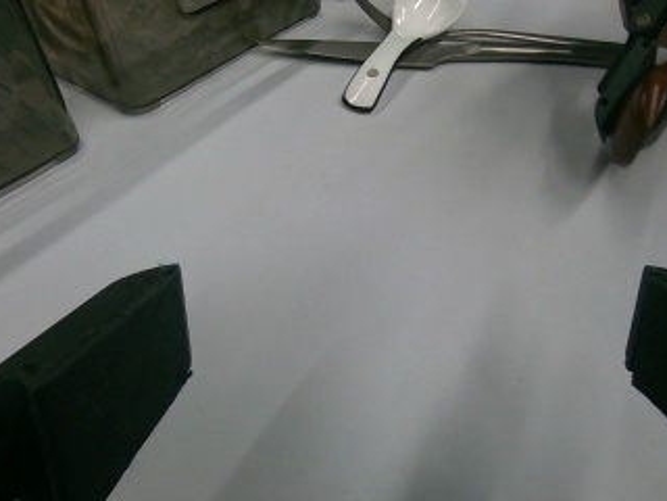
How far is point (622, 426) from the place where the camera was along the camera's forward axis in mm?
131

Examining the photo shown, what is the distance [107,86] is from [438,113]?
5.99 inches

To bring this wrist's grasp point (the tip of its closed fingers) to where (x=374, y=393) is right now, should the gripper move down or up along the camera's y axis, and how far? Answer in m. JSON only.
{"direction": "down", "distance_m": 0.035}

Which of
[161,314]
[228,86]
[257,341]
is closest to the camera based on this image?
[161,314]

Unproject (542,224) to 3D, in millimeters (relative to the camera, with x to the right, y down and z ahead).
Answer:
(87, -11, 182)

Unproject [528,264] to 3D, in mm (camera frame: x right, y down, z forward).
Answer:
(75, 5, 168)

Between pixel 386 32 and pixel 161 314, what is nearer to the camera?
pixel 161 314

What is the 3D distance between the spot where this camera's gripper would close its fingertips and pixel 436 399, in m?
0.045

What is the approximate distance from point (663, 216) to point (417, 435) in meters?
0.153

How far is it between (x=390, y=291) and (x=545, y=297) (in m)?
0.057

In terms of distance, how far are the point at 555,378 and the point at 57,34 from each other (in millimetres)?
233

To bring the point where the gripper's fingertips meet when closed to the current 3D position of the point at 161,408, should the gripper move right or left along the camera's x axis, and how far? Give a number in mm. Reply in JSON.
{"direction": "left", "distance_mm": 45}

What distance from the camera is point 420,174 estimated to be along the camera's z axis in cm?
19.6

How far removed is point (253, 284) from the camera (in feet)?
0.512

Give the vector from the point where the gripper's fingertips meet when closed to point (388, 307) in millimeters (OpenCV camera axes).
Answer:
(1, 12, 40)

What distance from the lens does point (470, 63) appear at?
260 mm

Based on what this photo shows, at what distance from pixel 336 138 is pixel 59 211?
0.372 feet

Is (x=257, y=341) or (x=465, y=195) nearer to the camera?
(x=257, y=341)

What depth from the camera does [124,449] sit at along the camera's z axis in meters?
0.066

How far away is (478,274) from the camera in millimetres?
164

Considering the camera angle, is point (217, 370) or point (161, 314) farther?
point (217, 370)

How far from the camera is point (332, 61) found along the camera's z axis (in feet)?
0.817

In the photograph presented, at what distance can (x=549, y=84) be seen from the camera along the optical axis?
0.827 ft

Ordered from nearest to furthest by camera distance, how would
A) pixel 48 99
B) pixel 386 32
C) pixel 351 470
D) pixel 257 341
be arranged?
pixel 351 470 → pixel 257 341 → pixel 48 99 → pixel 386 32

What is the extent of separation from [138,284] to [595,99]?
0.265 meters

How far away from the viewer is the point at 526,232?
17.9cm

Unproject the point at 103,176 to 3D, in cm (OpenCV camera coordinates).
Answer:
(-9.0, -2.9, 18.4)
